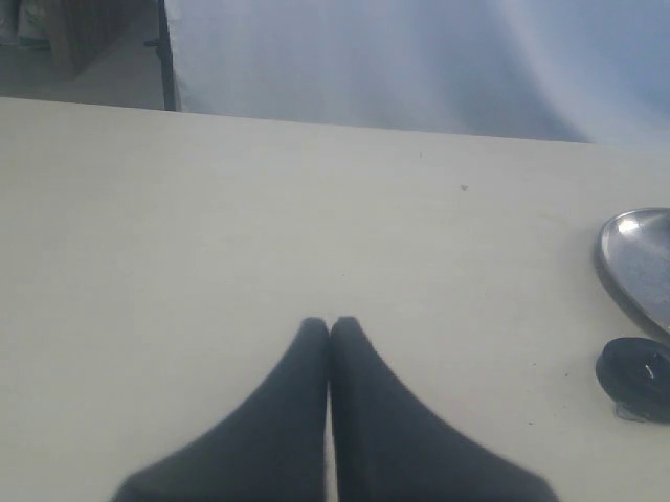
<question>What depth would a depth sensor at the camera report for the spot at (86, 366)?</question>
<answer>32.7 centimetres or so.</answer>
<question>What is the Euclidean distance between the spot at (86, 366) and the spot at (289, 386)?</question>
<answer>I'd say 29.2 centimetres.</answer>
<question>I need to know if the spot at (58, 238) is closer than 60 centimetres to the camera. Reply YES or NO.</question>
<answer>YES</answer>
<question>Does the spot at (555, 450) appear deeper in the image than the spot at (39, 114)? Reply YES or NO.</question>
<answer>NO</answer>
<question>From the camera, how far is the spot at (460, 103)?</question>
<answer>86.4 centimetres or so.</answer>
<question>i need the depth for the spot at (289, 386)</question>
<answer>Its depth is about 8.3 centimetres.</answer>
<question>Please tell me the depth of the spot at (54, 202) as seen from the camera.</question>
<answer>About 47.0 centimetres from the camera.</answer>
